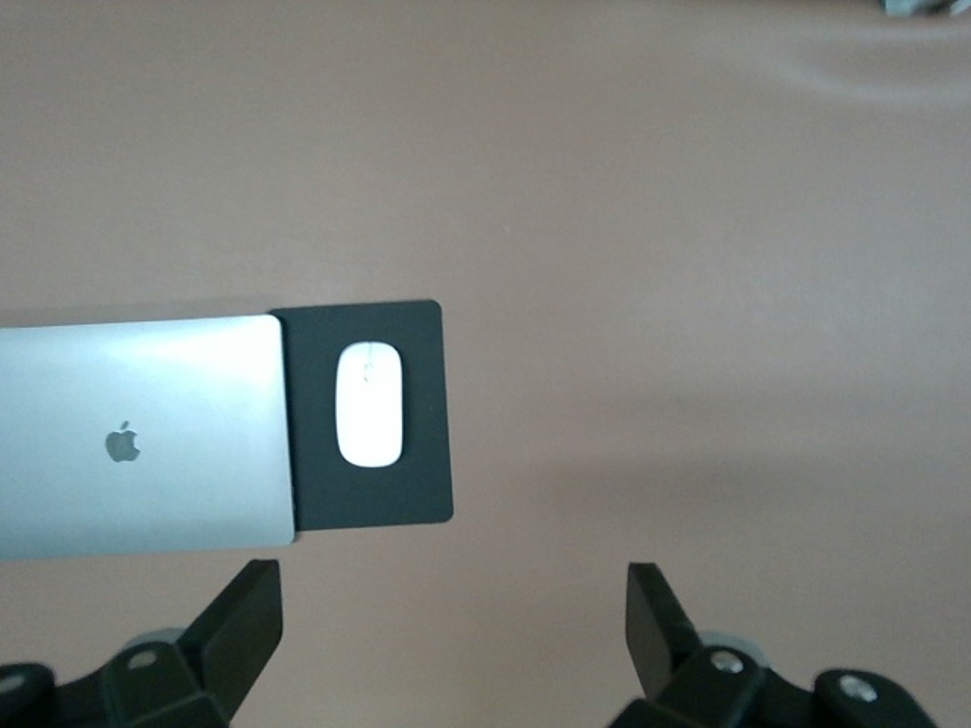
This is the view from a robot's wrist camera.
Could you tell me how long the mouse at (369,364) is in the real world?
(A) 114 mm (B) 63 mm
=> A
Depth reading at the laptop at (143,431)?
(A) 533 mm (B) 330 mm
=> A
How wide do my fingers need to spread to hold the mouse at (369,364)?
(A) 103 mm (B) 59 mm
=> B
